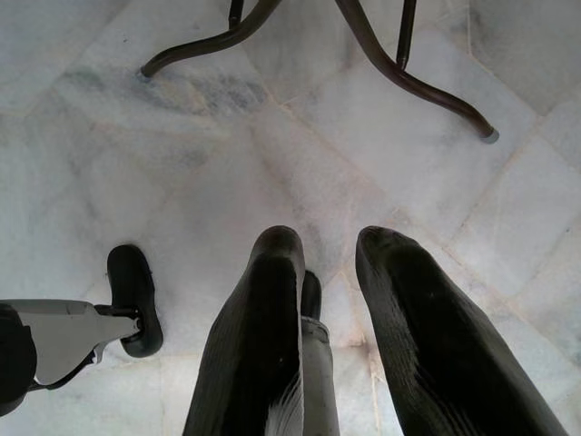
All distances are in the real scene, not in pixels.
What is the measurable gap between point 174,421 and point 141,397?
7.3 cm

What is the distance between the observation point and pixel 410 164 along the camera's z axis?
2.150 feet

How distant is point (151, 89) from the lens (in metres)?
0.681

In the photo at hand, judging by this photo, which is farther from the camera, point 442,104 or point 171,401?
point 171,401

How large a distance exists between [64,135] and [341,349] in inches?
25.28

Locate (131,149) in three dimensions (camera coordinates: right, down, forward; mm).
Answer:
(-295, -119, 674)

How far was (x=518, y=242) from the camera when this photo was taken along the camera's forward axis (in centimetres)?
64.1

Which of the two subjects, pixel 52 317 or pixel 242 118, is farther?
pixel 242 118

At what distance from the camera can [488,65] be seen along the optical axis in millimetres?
671

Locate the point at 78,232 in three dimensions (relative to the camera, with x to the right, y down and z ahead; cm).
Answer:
(-39.0, 3.5, 66.8)

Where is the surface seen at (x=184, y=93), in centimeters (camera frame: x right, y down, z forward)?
(-19.7, -22.4, 67.7)

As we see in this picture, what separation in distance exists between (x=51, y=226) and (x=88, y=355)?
328mm

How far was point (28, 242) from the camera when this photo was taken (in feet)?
2.206

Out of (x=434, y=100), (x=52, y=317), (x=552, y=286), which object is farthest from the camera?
(x=552, y=286)

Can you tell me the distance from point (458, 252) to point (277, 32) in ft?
1.697

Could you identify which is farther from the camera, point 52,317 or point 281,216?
point 281,216

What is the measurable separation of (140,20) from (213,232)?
0.430 meters

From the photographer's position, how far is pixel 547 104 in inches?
26.13

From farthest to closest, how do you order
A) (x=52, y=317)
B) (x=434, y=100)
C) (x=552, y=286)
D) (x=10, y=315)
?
(x=552, y=286)
(x=434, y=100)
(x=52, y=317)
(x=10, y=315)

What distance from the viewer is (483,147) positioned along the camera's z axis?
65.7cm

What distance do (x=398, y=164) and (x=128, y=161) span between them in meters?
0.494

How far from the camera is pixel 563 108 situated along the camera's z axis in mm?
663

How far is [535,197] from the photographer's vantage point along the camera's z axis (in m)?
0.647
